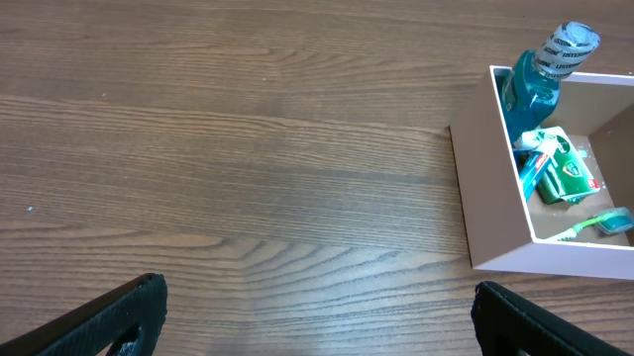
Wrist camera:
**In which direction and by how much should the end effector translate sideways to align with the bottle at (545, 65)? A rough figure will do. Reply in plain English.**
Probably 19 centimetres to the right.

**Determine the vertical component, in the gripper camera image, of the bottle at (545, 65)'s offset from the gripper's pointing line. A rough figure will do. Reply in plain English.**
Should be 4 centimetres up.

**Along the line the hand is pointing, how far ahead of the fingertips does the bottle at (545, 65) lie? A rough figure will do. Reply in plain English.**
The bottle at (545, 65) is 20 centimetres ahead.

